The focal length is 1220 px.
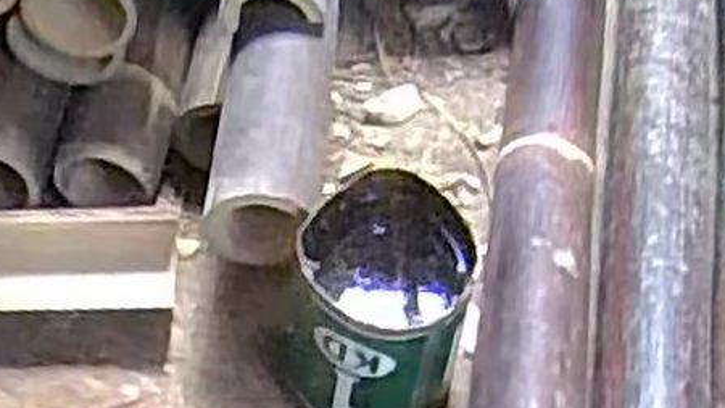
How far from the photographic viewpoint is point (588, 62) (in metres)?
0.855

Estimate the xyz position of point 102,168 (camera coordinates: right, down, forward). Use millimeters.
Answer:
(-161, -21, 759)

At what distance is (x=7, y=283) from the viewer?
0.743m

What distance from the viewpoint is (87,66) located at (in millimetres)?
749

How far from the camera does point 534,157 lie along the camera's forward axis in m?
0.769

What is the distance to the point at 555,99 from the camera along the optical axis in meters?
0.806

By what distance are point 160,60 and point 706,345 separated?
15.29 inches

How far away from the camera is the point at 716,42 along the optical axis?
2.752ft

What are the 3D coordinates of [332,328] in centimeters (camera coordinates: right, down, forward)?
(-1.5, 6.5, 62.9)

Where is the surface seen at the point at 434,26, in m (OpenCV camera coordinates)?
(0.054, -0.132, 0.924)

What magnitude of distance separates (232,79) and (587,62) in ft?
0.878

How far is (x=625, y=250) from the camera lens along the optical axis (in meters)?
0.728

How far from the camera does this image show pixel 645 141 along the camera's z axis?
775 mm

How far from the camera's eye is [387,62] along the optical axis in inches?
35.88

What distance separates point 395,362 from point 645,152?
242mm

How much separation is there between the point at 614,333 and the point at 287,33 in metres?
0.261
